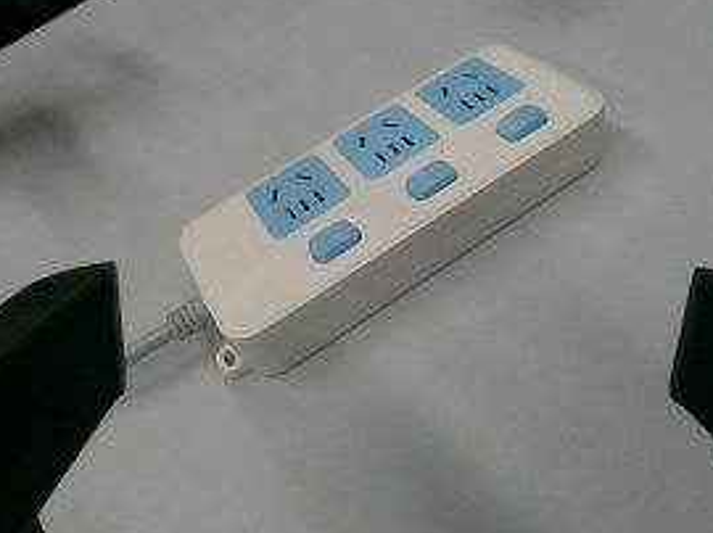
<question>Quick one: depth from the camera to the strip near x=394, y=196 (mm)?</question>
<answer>about 212 millimeters</answer>
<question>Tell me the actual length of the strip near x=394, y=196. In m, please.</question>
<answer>about 0.164 meters</answer>
